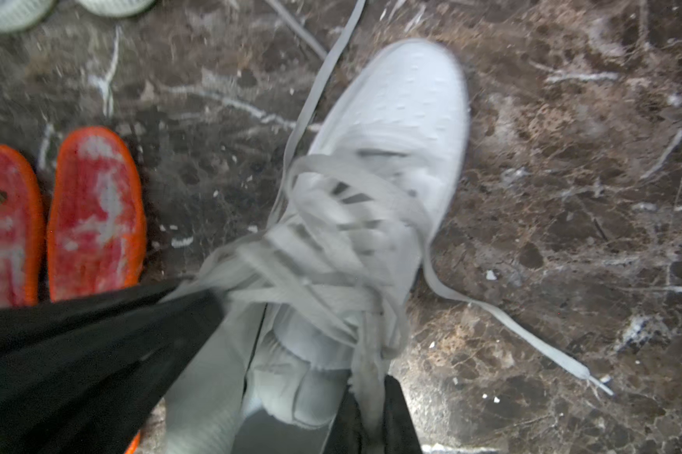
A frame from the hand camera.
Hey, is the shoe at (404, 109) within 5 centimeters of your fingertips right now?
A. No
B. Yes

A.

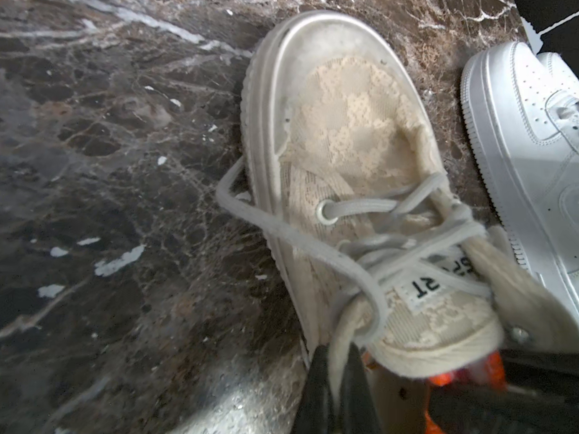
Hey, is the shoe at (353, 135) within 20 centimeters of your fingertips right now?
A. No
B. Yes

B.

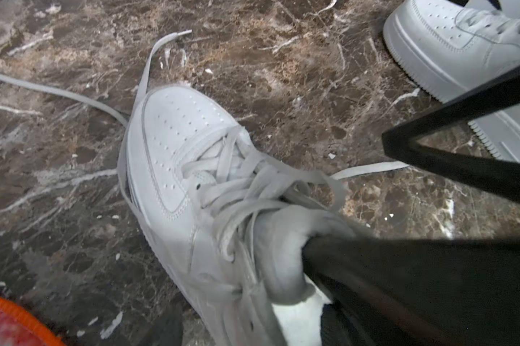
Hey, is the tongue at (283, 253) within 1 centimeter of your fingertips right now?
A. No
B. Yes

A.

